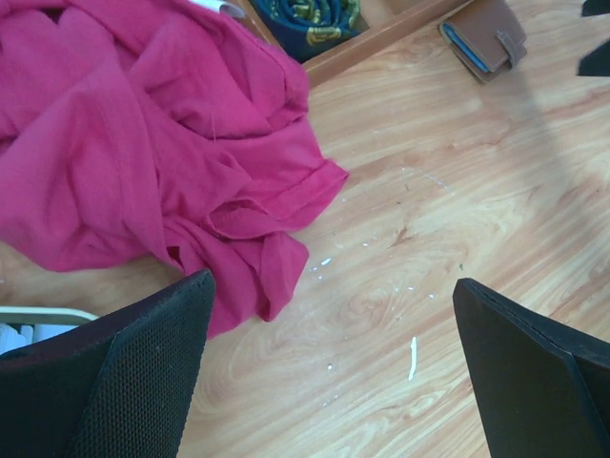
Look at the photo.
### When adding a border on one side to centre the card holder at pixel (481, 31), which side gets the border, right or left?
right

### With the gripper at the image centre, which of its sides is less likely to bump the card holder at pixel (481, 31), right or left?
left

